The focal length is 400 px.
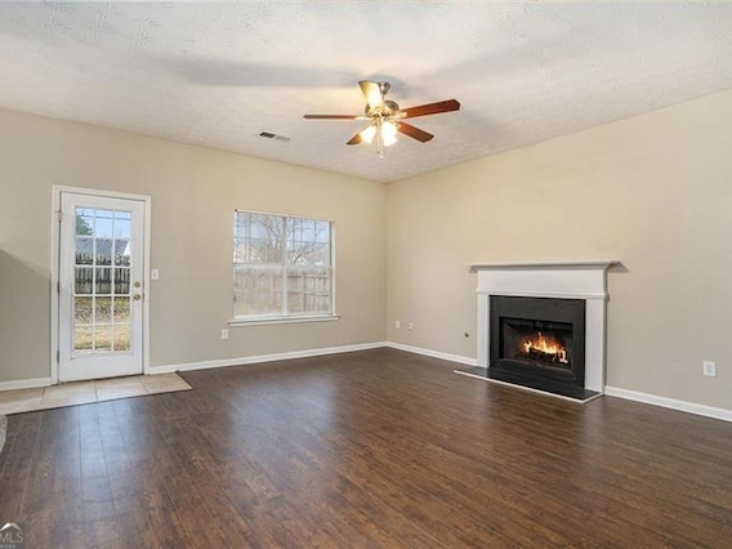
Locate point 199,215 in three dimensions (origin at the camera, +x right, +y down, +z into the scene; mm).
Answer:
(-2127, -747, 5069)

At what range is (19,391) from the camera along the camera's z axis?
3911 millimetres

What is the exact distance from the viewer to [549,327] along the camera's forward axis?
15.5ft

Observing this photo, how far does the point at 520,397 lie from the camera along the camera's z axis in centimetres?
405

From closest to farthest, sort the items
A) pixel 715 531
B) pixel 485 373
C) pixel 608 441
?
1. pixel 715 531
2. pixel 608 441
3. pixel 485 373

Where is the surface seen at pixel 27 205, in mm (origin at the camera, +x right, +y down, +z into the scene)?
(-3476, -708, 4049)

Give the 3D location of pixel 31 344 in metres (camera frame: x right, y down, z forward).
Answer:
(-3.44, 0.72, 4.05)

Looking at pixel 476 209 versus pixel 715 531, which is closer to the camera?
pixel 715 531

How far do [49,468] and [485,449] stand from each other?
2.81 m

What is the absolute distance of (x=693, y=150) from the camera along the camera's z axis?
3.70m

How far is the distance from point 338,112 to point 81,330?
11.9 ft

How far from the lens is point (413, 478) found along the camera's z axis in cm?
239

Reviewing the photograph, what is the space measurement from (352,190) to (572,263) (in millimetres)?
3466

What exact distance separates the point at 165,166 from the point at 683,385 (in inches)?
233

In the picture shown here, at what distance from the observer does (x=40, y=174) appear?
411 cm

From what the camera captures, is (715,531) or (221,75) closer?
(715,531)

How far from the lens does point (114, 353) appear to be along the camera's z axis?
4.51m

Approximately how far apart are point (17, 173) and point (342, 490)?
4.43m

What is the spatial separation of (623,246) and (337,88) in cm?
323

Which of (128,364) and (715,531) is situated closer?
(715,531)

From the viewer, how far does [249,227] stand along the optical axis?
556 cm

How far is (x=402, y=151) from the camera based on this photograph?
5164 millimetres

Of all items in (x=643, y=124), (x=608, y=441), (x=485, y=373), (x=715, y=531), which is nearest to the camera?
(x=715, y=531)
